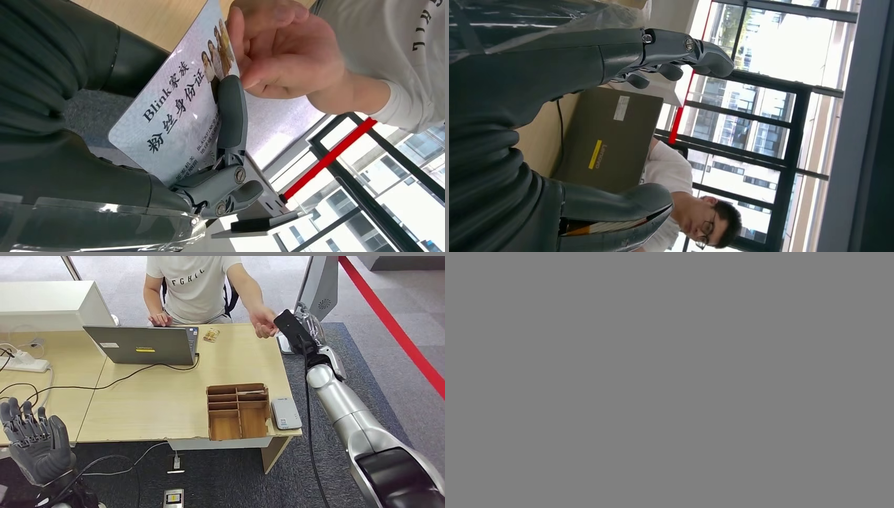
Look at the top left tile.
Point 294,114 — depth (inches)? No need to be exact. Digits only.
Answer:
106
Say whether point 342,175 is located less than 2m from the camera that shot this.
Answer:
no
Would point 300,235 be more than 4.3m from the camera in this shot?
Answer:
no
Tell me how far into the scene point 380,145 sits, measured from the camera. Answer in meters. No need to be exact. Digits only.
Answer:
2.96
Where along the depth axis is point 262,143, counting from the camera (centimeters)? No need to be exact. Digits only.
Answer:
280
